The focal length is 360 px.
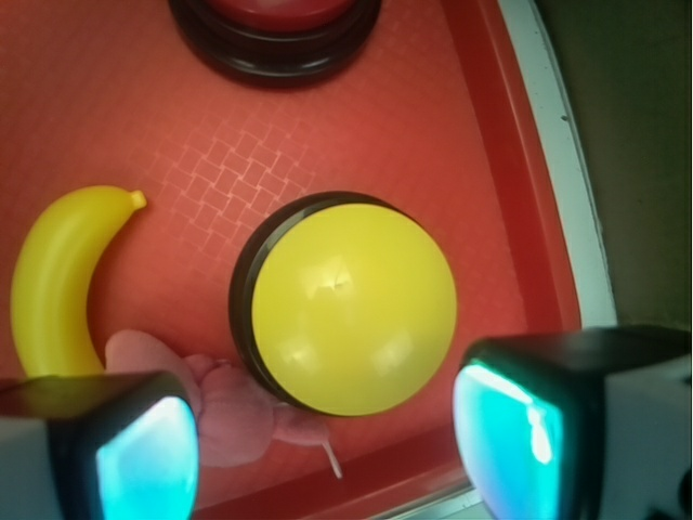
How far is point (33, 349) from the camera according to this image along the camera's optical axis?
11.2 cm

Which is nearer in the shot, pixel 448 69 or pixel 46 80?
pixel 46 80

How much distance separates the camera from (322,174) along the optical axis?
14.8 centimetres

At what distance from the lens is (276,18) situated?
11.5 centimetres

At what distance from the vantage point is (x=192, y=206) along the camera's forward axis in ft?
0.459

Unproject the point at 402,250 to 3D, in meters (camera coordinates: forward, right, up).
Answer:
(0.118, 0.024, 0.005)

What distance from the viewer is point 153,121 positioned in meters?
0.137

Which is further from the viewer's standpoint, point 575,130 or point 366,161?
point 575,130

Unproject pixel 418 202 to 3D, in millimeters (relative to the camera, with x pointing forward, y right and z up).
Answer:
(155, 39, 27)

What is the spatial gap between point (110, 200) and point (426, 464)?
0.161 metres

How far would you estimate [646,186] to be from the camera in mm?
152

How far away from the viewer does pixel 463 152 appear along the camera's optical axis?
159 millimetres

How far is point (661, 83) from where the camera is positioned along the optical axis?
13.2 cm

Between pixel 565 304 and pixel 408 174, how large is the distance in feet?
0.294

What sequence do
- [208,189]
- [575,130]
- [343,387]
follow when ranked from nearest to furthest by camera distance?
1. [343,387]
2. [208,189]
3. [575,130]

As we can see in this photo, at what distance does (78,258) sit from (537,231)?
0.180 meters

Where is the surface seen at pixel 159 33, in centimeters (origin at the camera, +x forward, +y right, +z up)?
(13.6, -6.8, 9.3)

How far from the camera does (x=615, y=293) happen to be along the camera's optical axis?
0.183m

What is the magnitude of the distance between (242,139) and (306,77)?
36 mm

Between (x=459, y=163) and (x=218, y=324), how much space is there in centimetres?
12.5

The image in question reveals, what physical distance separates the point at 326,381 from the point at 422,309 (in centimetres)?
4.0

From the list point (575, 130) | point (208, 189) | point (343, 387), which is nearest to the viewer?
point (343, 387)

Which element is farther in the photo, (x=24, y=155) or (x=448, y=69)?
(x=448, y=69)
